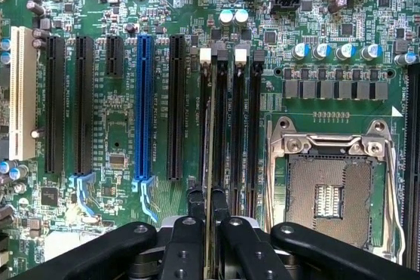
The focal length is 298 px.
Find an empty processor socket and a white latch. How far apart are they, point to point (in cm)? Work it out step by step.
Empty processor socket: at (333, 188), depth: about 18.1 cm
White latch: at (206, 55), depth: about 17.1 cm
Gap across the image: about 11.2 cm
Depth gap = 18.1 - 17.1 = 1.0 cm
Total distance = sqrt(gap across the image^2 + depth gap^2) = sqrt(11.2^2 + 1.0^2) = 11.2 cm
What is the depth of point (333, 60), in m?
0.181
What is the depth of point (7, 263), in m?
0.207
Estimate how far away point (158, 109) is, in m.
0.193
